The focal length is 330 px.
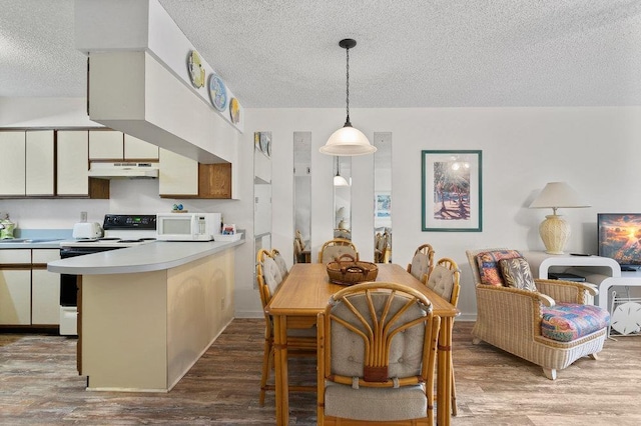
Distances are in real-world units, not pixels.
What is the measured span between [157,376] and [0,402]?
967 mm

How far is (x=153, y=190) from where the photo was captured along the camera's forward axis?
12.6 ft

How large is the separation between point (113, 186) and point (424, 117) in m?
3.69

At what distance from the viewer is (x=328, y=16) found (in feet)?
6.87

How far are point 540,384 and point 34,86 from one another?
17.1 feet

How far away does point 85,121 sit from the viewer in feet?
12.1

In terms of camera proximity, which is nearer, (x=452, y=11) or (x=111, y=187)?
(x=452, y=11)

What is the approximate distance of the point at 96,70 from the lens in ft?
6.43

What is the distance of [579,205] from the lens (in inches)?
128

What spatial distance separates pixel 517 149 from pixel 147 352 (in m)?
4.12

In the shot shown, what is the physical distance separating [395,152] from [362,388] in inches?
117

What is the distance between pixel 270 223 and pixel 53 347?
231 centimetres

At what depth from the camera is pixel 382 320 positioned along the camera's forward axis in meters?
1.32

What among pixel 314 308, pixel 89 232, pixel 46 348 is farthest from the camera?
pixel 89 232

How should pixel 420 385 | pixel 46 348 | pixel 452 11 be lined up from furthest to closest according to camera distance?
pixel 46 348
pixel 452 11
pixel 420 385

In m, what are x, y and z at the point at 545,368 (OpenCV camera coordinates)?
(1.68, 1.16, 2.46)

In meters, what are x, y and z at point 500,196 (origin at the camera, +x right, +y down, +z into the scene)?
(2.07, -0.19, 3.81)

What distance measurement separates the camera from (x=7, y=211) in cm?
376

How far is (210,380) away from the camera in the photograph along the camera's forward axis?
7.80 ft

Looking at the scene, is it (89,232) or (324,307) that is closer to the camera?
(324,307)

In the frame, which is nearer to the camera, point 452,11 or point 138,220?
point 452,11

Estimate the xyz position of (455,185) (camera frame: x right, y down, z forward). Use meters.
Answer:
(1.56, -0.32, 3.84)

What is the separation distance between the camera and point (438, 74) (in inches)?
117
